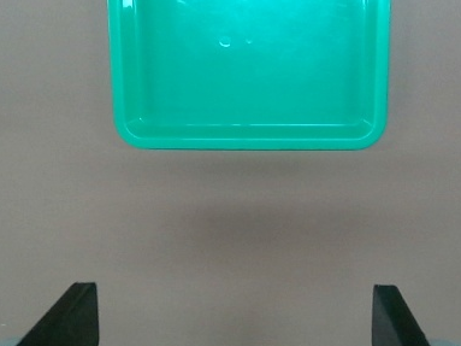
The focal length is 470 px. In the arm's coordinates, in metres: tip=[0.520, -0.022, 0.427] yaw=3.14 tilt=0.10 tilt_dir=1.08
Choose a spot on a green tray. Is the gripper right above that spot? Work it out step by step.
Green tray: pixel (250, 35)
Where the gripper would land: (274, 106)
Gap right in the image ~ -0.028 m
Gap up in the image ~ 0.088 m
Image right, in the arm's axes = (cos(yaw), sin(yaw)) = (cos(3.14), sin(3.14)) = (-1.000, 0.002)
Image up, in the arm's axes = (-sin(yaw), cos(yaw)) = (-0.002, -1.000)
Move = gap right * image right + gap up * image up = -0.028 * (-1.000, 0.002) + 0.088 * (-0.002, -1.000) = (0.028, -0.088) m
New position = tip + move = (0.520, -0.022) + (0.028, -0.088) = (0.548, -0.110) m
Length of the move = sqrt(0.028**2 + (-0.088)**2) = 0.092 m
Lined up (within 0.02 m)? 0.092 >= 0.02, so no
